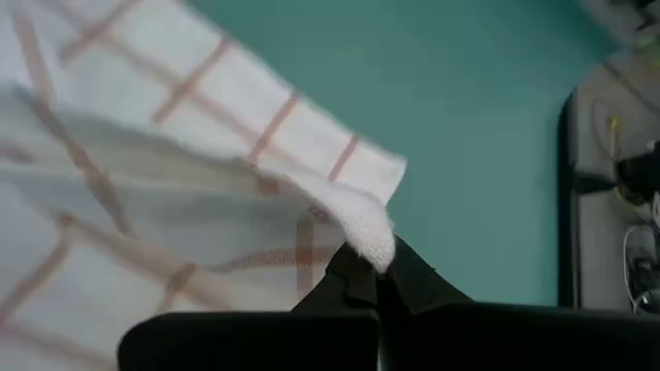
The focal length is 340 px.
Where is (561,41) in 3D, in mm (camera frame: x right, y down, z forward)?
(294, -189, 431)

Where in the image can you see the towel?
[368, 229]

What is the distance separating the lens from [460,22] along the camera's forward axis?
374mm

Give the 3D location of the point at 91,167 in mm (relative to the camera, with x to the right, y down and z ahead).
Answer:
(-131, -11, 179)

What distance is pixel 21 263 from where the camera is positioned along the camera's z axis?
16.1cm

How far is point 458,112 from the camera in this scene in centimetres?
34.7

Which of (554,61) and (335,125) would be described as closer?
(335,125)

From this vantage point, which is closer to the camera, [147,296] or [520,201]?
[147,296]

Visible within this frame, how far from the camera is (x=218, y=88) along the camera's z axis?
221 millimetres

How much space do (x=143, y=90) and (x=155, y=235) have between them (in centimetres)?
8.6

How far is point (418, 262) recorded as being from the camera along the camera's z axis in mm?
79

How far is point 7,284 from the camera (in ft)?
0.52

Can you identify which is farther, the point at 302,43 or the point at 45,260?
the point at 302,43

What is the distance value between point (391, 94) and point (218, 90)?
0.511 feet

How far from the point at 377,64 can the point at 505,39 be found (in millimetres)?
205

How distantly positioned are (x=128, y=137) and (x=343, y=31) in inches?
7.65

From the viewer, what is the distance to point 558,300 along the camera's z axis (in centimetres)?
34.5

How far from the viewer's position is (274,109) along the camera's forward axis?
23.8 centimetres
